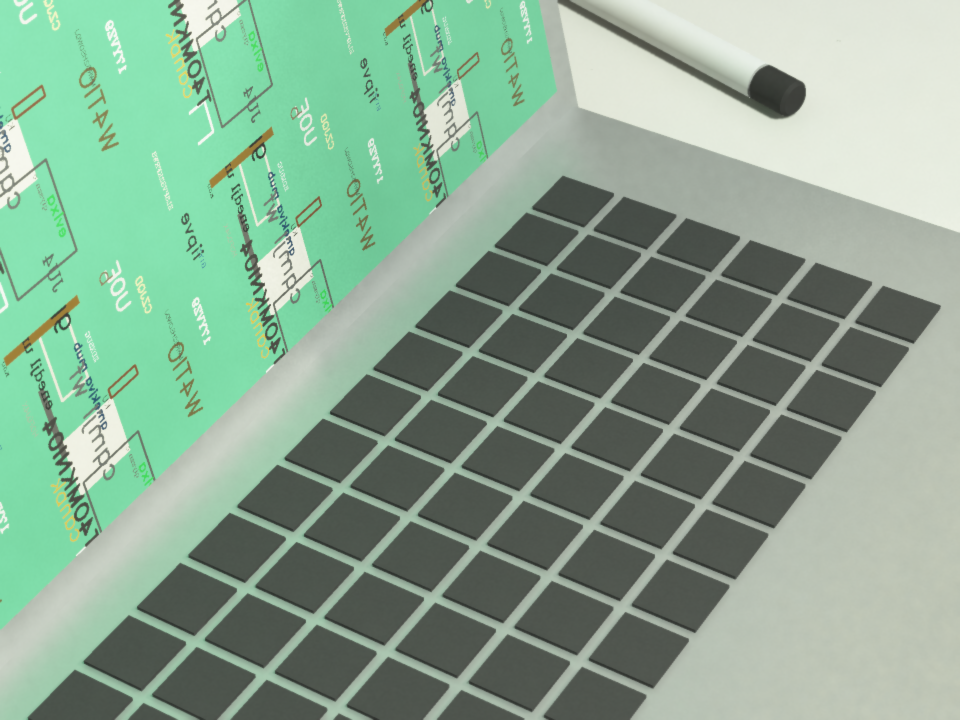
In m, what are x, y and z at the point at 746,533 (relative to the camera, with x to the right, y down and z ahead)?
(0.061, 0.040, 0.576)

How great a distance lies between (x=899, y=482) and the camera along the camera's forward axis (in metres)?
0.589

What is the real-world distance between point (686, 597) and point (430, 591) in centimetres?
5.7

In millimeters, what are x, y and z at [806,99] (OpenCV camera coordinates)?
(95, -75, 729)

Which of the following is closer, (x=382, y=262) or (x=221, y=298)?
(x=221, y=298)

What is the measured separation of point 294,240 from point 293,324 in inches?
0.83

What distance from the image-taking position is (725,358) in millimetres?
625

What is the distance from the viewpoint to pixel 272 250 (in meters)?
0.606

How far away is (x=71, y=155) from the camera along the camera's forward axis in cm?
54.2

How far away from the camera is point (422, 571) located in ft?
1.871

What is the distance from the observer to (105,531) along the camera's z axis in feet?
1.883

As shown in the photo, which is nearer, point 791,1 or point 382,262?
point 382,262

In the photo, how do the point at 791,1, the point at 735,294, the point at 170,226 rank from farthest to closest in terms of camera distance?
the point at 791,1 > the point at 735,294 > the point at 170,226

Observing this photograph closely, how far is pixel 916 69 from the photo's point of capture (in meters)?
0.739

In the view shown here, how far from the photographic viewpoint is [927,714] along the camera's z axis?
1.755 feet

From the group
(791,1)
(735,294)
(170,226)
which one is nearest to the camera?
(170,226)

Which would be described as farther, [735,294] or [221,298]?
[735,294]

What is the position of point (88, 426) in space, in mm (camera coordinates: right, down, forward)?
(-87, 15, 562)

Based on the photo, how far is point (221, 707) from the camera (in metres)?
0.541

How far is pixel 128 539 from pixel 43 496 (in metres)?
0.033

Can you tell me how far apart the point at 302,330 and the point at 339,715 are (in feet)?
0.390

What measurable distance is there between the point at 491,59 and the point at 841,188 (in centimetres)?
10.5

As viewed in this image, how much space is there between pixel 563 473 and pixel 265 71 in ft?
0.386
